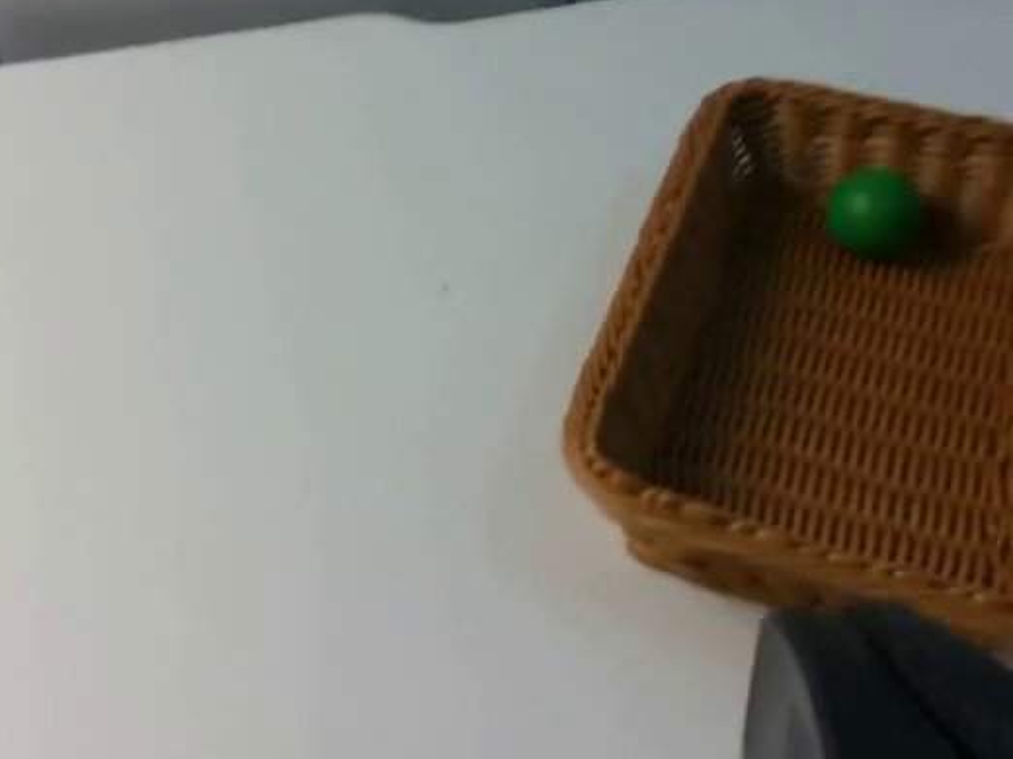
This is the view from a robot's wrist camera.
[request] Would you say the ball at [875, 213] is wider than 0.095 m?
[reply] No.
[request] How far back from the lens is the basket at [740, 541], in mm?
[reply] Roughly 433 mm.
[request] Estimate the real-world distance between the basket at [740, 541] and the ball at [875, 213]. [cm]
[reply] Roughly 22.5 cm.
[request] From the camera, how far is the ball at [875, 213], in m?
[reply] Roughly 0.580 m.
